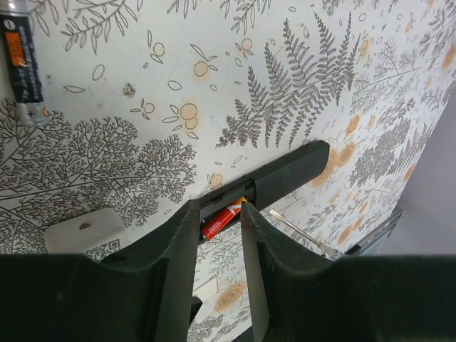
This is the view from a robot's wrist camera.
Input: Distance of the orange-red battery near x=214, y=227 from the gripper fingertips? A rough figure will do. Say it as you would aloud.
Output: Six centimetres
